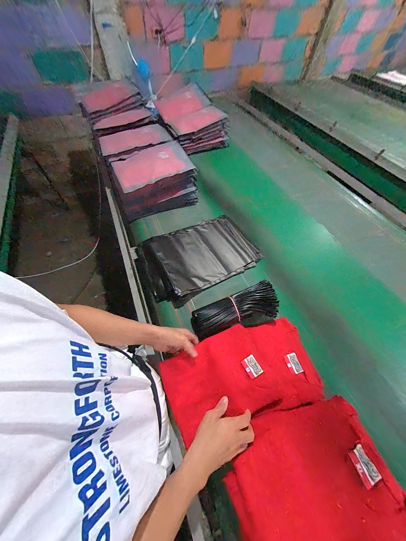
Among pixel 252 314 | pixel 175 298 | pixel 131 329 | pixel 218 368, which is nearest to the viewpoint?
pixel 131 329

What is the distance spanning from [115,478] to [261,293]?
0.49 meters

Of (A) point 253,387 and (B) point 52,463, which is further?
(A) point 253,387

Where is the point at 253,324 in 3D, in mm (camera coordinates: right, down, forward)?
(158, 170, 562)

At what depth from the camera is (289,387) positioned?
481mm

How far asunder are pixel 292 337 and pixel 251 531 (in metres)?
0.42

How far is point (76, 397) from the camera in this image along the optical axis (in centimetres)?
22.0

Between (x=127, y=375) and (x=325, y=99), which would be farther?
(x=325, y=99)

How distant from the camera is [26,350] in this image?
0.20 meters

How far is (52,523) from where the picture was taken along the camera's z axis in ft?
0.52

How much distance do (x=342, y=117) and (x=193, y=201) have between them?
894 millimetres

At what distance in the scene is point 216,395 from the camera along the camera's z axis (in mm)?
473

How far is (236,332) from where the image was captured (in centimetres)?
55.0

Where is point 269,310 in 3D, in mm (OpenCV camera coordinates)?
(205, 124, 557)

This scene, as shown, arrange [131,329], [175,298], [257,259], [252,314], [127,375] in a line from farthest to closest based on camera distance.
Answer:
[257,259]
[175,298]
[252,314]
[131,329]
[127,375]

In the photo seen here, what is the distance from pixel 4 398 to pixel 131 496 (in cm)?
21.1

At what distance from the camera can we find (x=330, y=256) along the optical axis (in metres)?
0.83

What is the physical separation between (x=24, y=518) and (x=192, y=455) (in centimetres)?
27.1

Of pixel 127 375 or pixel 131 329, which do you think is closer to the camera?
pixel 127 375

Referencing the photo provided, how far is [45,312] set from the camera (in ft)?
0.80

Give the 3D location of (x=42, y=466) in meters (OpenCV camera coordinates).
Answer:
(-0.150, 0.184, 0.168)

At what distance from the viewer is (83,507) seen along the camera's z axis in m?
0.18

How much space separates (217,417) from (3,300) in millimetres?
424
